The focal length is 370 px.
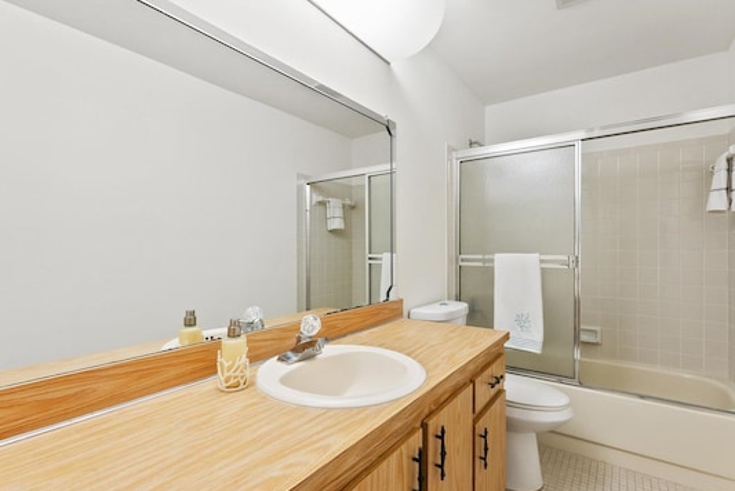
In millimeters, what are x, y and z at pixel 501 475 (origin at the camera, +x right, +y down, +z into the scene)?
(515, 885, 1423)

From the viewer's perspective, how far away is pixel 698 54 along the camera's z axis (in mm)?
2303

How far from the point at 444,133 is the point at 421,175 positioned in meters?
0.47

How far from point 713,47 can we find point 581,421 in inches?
92.0

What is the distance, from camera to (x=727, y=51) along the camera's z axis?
225 cm

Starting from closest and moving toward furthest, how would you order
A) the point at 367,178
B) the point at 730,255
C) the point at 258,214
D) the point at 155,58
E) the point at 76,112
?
the point at 76,112 → the point at 155,58 → the point at 258,214 → the point at 367,178 → the point at 730,255

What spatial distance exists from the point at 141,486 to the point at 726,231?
3077mm

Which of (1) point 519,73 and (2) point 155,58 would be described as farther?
(1) point 519,73

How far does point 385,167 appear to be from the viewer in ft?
5.84

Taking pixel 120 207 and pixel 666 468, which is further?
pixel 666 468

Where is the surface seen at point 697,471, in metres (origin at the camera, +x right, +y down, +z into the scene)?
(1.56, 1.07, 1.74)

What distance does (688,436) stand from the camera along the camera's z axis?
5.79ft

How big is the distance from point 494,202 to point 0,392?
7.82 ft

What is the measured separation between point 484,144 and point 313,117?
6.84 ft

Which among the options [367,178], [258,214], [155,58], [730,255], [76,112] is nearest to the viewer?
[76,112]

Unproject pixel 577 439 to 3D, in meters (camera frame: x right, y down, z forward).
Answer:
(1.16, 1.07, 2.04)

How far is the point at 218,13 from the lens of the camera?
109 cm

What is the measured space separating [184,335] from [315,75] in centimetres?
101

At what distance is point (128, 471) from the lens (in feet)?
1.91

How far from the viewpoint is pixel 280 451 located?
2.08 ft

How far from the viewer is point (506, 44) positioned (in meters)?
2.21

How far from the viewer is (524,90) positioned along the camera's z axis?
280cm

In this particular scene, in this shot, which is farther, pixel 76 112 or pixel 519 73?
pixel 519 73
